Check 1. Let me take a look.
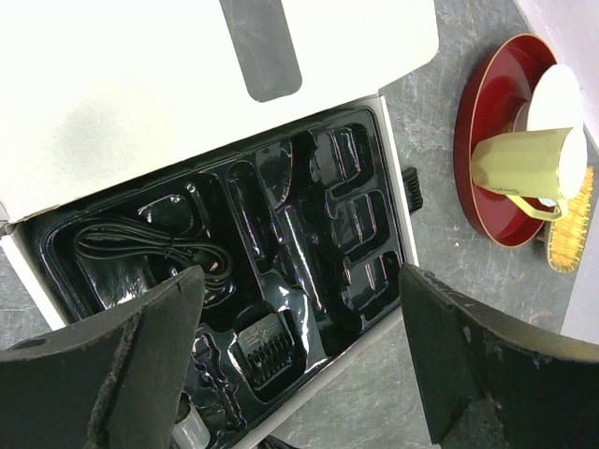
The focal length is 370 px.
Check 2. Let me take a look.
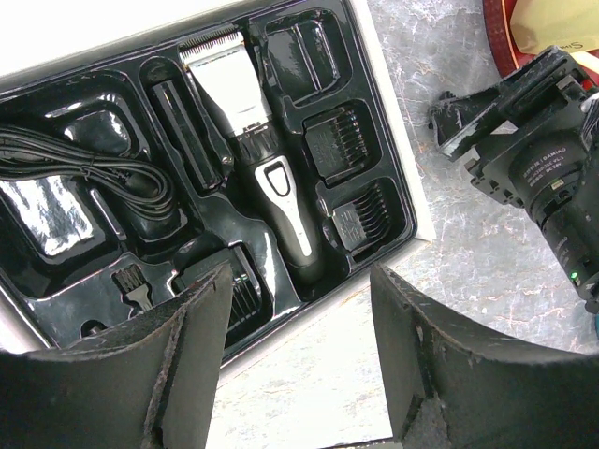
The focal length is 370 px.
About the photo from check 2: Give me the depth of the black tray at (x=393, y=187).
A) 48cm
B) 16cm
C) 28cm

C

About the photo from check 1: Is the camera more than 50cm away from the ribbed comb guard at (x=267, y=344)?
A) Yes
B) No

B

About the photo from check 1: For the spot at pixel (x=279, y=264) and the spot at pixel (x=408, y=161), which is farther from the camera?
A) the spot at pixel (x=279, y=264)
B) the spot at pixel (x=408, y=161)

B

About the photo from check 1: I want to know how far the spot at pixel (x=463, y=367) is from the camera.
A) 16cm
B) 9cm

B

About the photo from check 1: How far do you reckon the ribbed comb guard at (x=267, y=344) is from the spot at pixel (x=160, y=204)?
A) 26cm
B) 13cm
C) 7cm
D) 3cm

B

